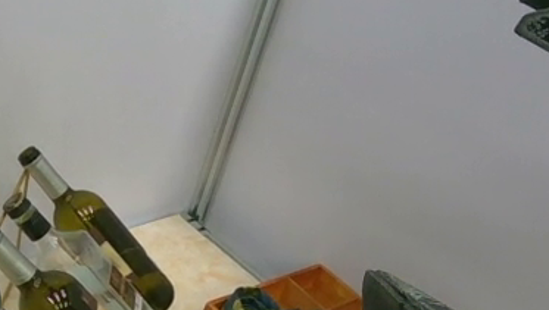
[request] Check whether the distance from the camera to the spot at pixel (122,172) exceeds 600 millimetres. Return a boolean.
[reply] True
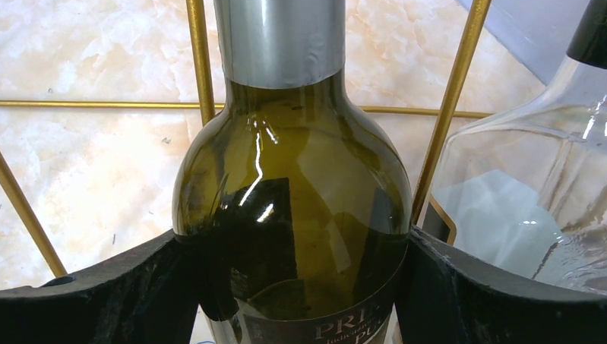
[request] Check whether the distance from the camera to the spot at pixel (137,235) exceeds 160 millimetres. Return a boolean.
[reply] True
